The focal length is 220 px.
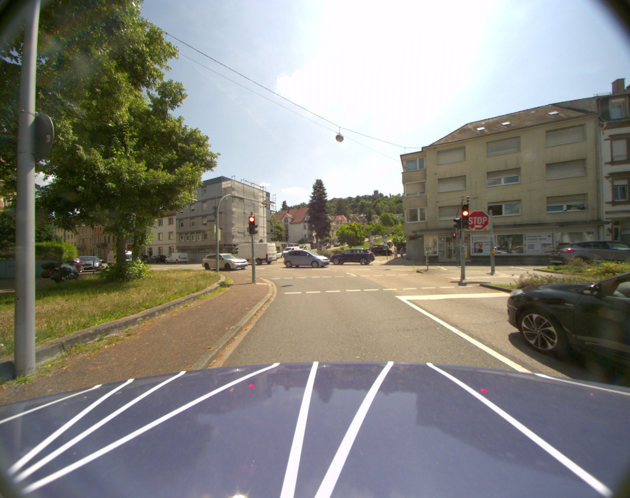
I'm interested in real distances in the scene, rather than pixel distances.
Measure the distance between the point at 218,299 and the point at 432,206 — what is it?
23512mm

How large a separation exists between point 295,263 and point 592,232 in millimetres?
25211

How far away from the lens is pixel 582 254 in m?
11.9

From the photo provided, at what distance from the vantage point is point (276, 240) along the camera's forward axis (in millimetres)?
63331

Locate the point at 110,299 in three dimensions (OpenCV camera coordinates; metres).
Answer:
(-6.12, 1.42, 6.58)

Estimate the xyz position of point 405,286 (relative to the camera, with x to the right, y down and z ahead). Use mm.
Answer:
(3785, 1470, 9437)

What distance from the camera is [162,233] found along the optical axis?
47063 millimetres

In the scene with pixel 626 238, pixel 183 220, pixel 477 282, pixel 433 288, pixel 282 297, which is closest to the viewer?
pixel 282 297

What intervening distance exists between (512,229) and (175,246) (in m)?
52.9

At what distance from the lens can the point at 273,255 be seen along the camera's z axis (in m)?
26.0

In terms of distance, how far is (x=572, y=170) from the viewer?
63.1 feet

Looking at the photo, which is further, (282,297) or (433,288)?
(433,288)

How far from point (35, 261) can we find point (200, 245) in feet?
86.9

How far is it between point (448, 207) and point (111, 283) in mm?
27096

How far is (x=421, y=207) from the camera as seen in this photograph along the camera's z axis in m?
24.8

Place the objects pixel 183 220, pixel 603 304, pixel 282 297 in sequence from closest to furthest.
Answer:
1. pixel 603 304
2. pixel 282 297
3. pixel 183 220

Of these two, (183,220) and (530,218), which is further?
(183,220)

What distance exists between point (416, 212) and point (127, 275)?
28390mm

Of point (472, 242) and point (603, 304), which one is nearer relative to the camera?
point (603, 304)

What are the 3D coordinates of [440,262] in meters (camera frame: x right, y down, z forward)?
(12.48, 1.16, 22.24)

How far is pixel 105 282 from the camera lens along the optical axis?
9120 mm

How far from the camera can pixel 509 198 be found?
20876 millimetres

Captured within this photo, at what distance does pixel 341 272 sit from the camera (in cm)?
1520
